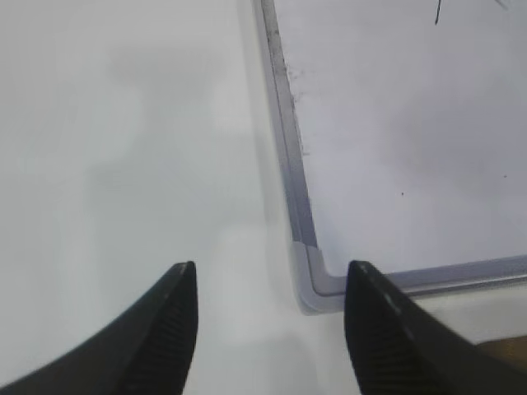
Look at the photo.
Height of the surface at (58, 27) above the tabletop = 0 centimetres.
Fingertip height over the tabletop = 17 centimetres.
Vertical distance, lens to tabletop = 29 centimetres.
